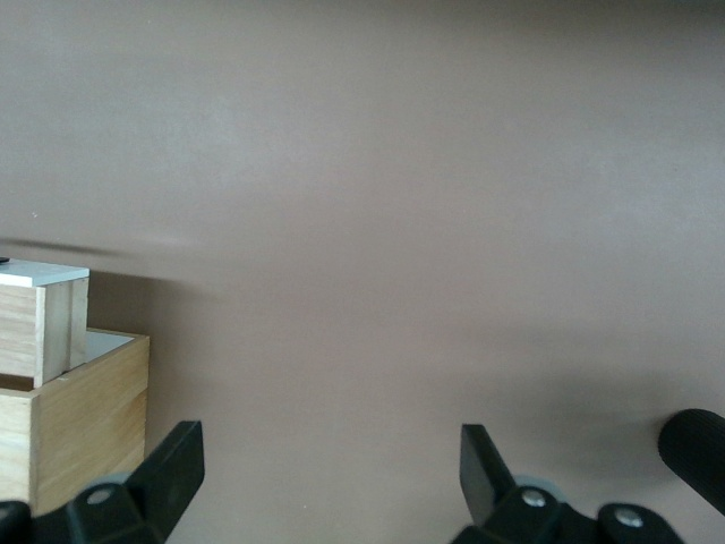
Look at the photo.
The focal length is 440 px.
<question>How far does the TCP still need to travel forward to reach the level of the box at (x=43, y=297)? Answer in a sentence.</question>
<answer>Looking down the gripper's axis, the fingertips are behind the box at (x=43, y=297) by 25.4 centimetres.</answer>
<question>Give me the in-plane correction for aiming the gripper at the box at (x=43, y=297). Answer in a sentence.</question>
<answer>Lining up the fingers on the box at (x=43, y=297) means moving them 29.3 centimetres to the left and 0.8 centimetres up.</answer>
